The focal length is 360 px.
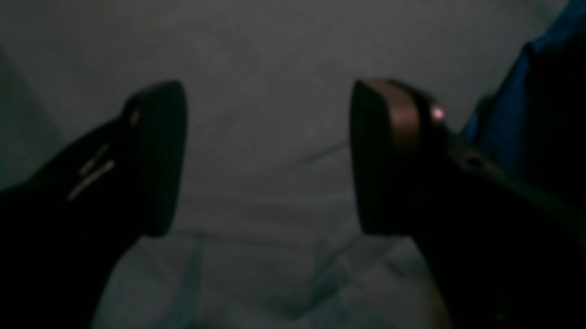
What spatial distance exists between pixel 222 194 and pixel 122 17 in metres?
0.10

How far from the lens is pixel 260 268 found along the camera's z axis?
17.9 cm

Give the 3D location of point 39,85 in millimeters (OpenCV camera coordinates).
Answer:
(-119, -37, 161)

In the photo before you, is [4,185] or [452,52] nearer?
[4,185]

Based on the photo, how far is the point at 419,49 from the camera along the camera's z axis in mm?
200

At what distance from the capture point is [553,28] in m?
0.21

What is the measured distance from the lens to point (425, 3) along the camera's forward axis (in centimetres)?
20.2

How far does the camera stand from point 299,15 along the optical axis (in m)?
0.19

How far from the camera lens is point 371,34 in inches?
7.69

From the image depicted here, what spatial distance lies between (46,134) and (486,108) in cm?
23.0

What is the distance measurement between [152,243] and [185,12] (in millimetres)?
115

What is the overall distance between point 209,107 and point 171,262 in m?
0.08

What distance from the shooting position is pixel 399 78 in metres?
0.20

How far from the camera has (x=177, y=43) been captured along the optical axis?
0.17 metres

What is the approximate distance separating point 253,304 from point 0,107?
5.89 inches

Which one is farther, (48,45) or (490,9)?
(490,9)

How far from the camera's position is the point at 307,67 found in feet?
0.61

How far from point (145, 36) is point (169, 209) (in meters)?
0.11

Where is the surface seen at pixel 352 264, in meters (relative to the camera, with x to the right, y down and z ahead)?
(0.030, 0.051, 0.188)

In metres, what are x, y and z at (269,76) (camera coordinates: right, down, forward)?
(-0.012, -0.046, 0.183)
